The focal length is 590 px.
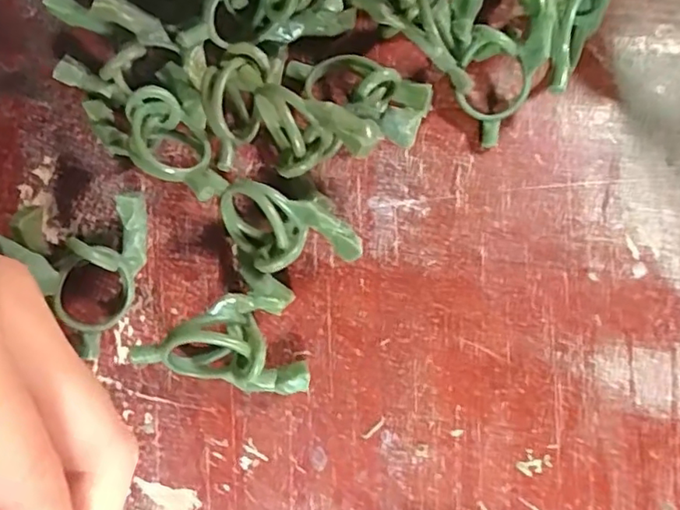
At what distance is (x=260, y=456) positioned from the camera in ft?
0.587

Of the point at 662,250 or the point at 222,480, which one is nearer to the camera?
the point at 222,480

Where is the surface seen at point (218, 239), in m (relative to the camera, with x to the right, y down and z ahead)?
(-0.040, -0.005, 0.185)

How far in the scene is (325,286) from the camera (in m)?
0.188

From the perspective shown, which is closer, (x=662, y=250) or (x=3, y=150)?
(x=3, y=150)

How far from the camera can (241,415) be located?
0.180m

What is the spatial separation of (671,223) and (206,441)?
0.166m

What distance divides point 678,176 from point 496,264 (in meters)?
0.070

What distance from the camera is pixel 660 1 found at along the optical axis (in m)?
0.215

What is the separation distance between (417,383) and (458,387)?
1.3 cm

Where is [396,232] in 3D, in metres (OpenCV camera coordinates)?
(0.018, -0.008, 0.192)

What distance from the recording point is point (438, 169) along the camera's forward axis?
19.7 centimetres

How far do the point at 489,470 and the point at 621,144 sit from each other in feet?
0.382

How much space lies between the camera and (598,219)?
0.201 m

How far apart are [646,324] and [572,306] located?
0.078 ft

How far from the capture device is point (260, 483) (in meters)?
0.178

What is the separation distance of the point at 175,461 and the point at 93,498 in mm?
56

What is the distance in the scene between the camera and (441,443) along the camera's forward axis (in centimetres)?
18.6

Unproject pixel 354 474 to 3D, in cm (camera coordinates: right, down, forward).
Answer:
(0.3, 6.6, 18.2)

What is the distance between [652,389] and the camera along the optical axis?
0.196 m
